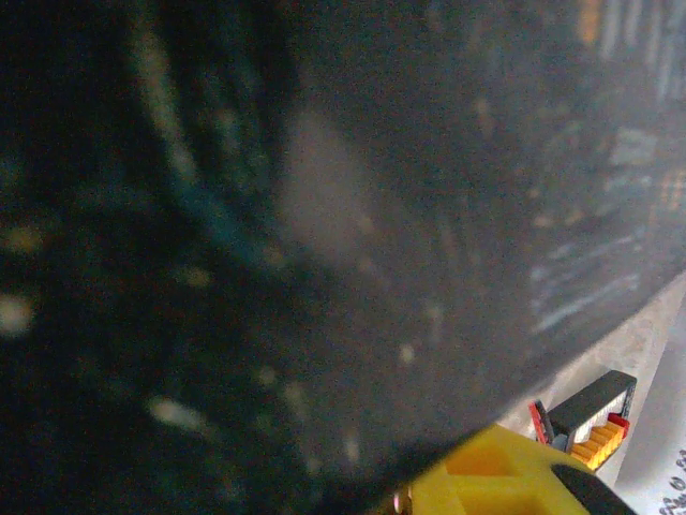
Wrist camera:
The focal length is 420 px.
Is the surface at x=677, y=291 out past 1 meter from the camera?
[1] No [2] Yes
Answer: 1
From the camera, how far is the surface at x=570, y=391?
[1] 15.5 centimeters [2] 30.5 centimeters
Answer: 2
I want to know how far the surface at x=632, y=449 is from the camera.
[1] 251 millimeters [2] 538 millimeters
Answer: 2
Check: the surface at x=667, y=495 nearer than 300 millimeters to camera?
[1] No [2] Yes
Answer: 1
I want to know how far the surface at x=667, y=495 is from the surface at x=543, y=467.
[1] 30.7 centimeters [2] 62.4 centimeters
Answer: 2
